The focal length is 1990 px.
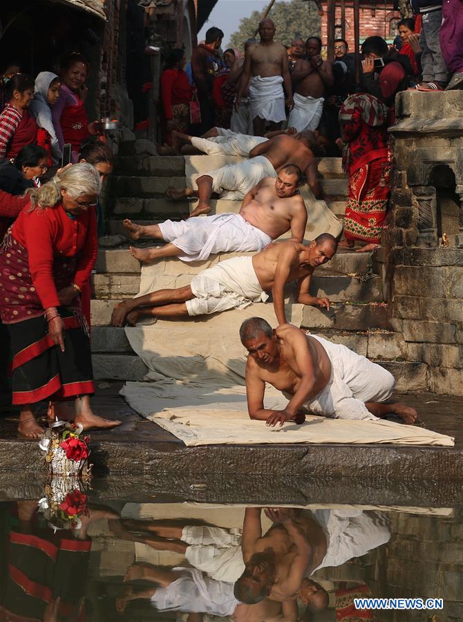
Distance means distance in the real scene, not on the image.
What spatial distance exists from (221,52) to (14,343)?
20849mm

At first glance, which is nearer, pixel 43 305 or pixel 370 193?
pixel 43 305

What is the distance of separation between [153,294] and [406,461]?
18.4 feet

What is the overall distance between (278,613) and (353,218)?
1202 centimetres

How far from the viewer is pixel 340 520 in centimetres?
1037

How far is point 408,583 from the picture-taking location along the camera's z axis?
859 cm

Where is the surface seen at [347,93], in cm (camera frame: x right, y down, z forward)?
(155, -291, 2662)

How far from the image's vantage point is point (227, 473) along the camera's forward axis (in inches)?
475

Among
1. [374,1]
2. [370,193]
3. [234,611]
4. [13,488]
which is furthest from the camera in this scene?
[374,1]

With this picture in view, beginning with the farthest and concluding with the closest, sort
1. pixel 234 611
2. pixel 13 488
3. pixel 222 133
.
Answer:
pixel 222 133, pixel 13 488, pixel 234 611

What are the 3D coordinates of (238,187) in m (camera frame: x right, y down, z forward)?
(0.07, -1.31, 21.09)

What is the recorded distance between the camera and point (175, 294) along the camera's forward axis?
56.3ft

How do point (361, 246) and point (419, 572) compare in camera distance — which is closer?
point (419, 572)

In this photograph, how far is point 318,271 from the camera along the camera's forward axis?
1912 centimetres

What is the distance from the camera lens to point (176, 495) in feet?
37.3

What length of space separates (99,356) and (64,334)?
4.63m

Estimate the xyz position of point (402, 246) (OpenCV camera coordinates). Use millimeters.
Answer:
(1496, -565, 17359)

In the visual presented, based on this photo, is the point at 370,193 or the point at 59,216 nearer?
the point at 59,216

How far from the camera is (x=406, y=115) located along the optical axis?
17281 millimetres

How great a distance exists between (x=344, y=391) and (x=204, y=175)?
794 centimetres

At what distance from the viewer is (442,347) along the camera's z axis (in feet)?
54.4

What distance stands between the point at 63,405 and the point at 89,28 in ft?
32.3

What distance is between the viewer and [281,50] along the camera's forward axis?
25812 millimetres
